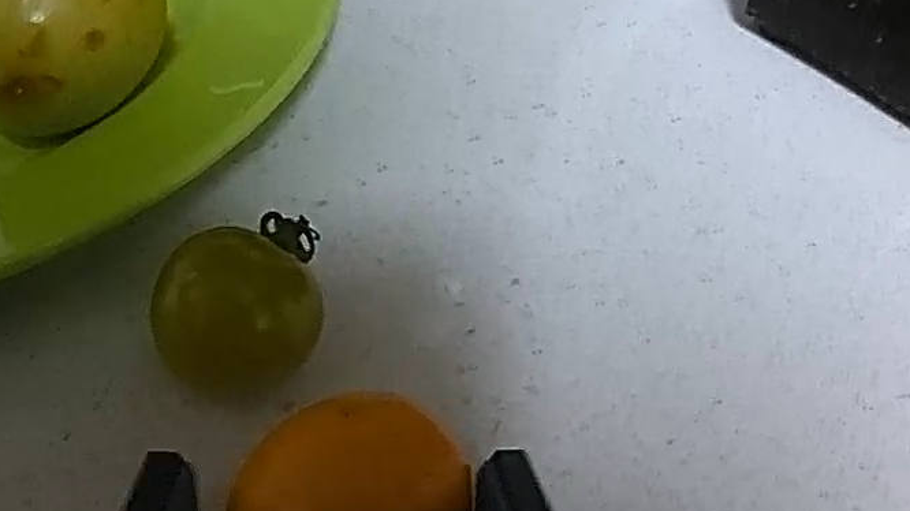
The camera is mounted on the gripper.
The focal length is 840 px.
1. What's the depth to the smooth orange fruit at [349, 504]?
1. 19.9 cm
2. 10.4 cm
2
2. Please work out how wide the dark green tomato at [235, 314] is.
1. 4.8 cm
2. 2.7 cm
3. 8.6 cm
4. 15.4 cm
2
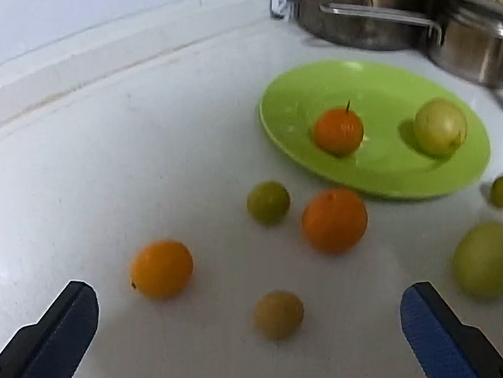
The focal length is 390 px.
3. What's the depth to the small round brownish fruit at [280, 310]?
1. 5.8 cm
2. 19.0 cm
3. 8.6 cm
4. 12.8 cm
2
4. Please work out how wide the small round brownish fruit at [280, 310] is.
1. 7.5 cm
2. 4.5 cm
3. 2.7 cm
3
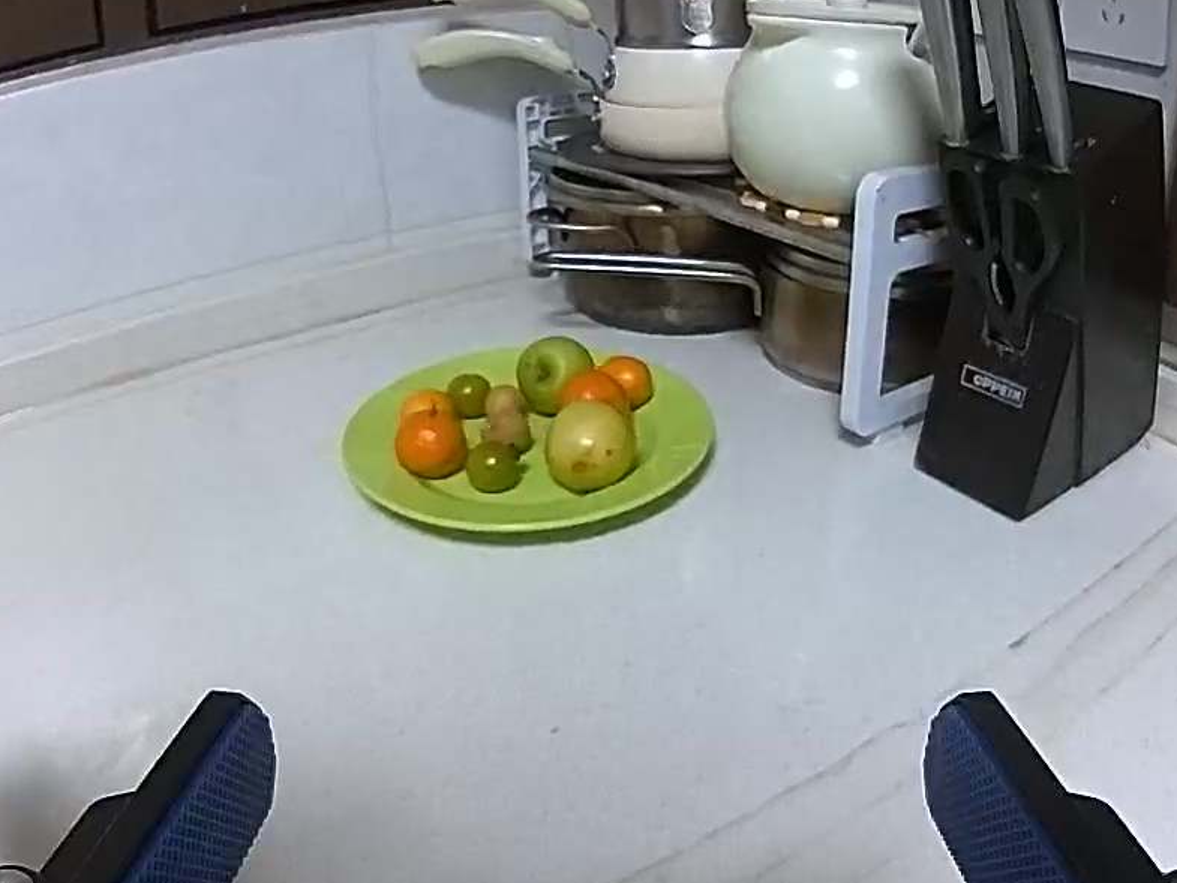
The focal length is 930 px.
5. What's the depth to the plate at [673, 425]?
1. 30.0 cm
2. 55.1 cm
2
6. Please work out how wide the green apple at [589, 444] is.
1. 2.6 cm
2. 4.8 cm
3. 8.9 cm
2
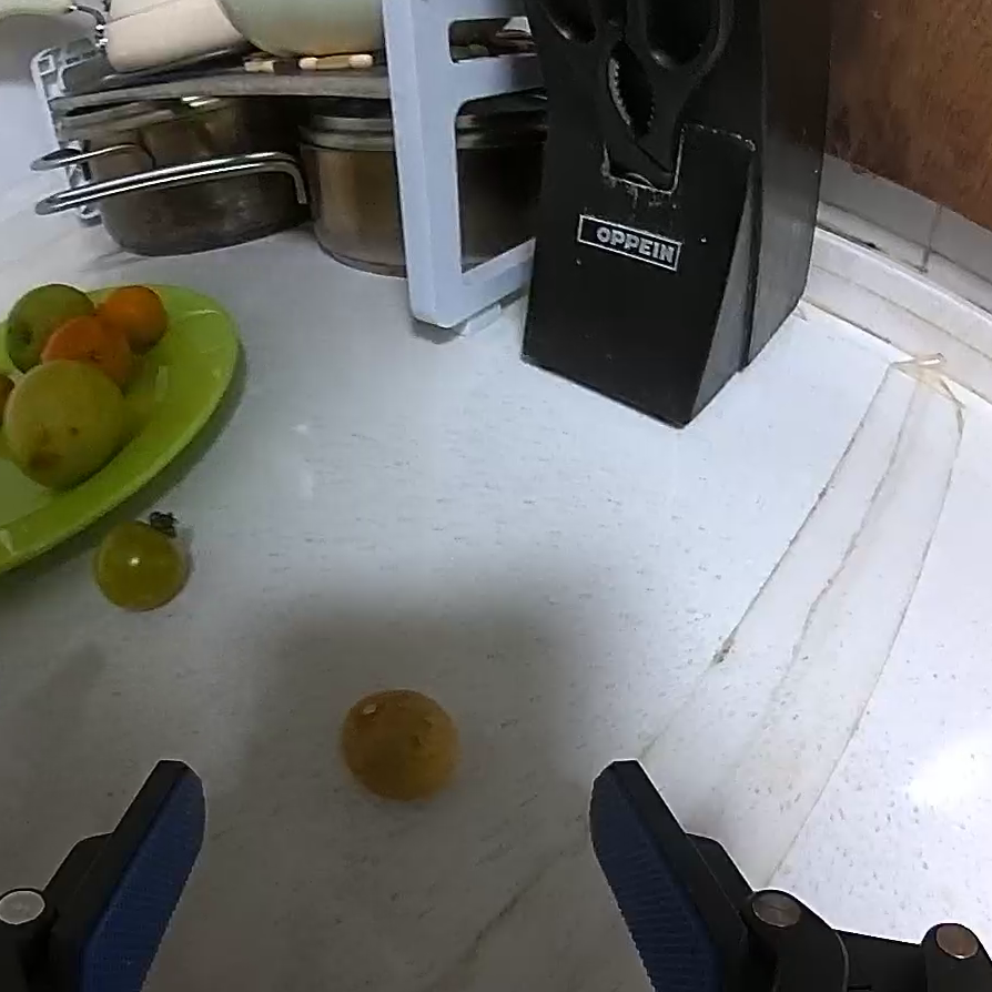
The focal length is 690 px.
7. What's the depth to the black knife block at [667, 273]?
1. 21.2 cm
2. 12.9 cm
1
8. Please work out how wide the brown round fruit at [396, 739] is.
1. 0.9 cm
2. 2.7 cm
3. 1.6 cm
2
